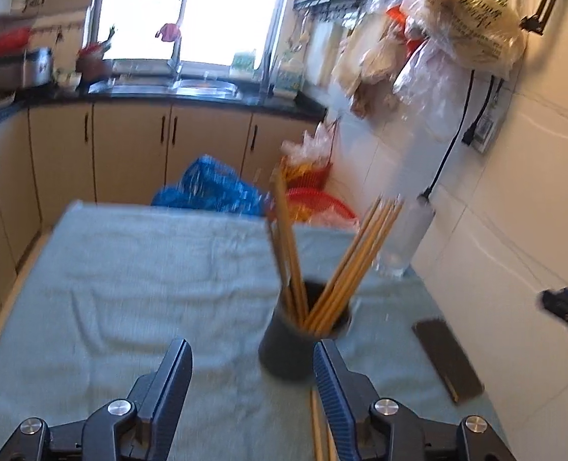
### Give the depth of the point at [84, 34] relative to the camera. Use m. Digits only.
1.305

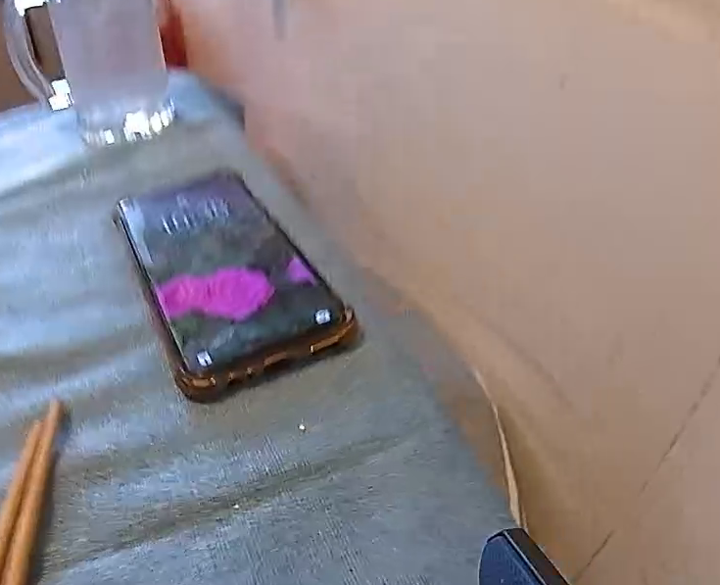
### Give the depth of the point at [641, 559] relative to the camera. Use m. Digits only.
0.322

